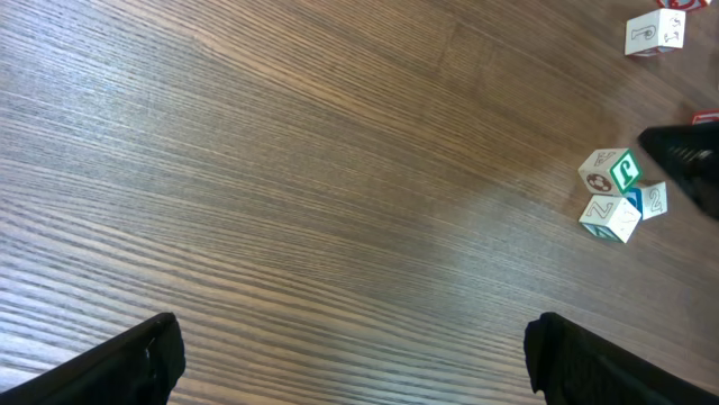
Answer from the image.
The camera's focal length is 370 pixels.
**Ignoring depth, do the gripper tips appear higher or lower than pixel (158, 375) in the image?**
In the image, the gripper tips appear higher than pixel (158, 375).

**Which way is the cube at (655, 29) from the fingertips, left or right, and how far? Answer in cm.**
It's 25.2 centimetres right.

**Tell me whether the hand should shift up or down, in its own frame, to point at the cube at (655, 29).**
It's up.

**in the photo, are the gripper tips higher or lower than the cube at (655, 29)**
In the photo, the gripper tips appear lower than the cube at (655, 29).

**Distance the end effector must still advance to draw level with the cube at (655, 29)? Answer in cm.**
27.1 centimetres along the approach axis.

